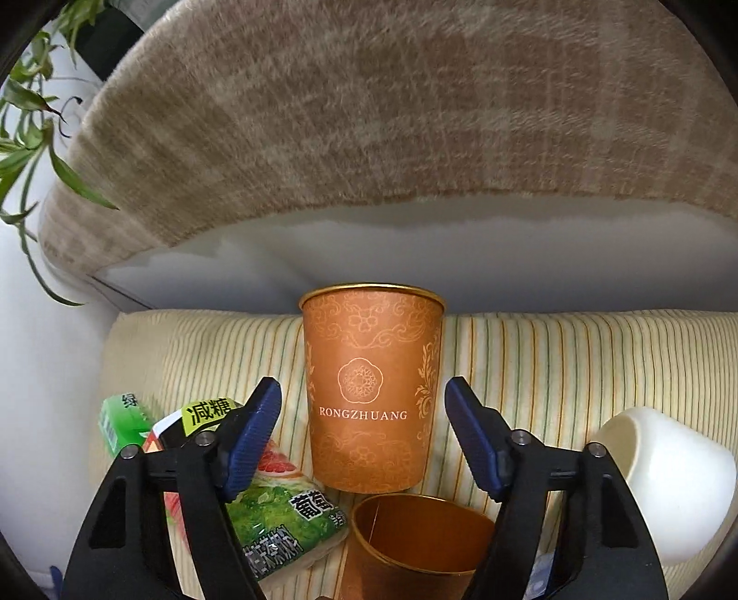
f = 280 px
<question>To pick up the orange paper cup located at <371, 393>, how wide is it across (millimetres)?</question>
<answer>Probably around 52 millimetres.</answer>
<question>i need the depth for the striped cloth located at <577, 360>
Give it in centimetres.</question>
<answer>I'd say 12.2 centimetres.</answer>
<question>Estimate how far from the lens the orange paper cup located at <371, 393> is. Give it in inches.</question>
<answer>It's roughly 3.9 inches from the lens.</answer>
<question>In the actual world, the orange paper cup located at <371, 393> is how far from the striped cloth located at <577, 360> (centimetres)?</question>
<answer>Approximately 11.8 centimetres.</answer>
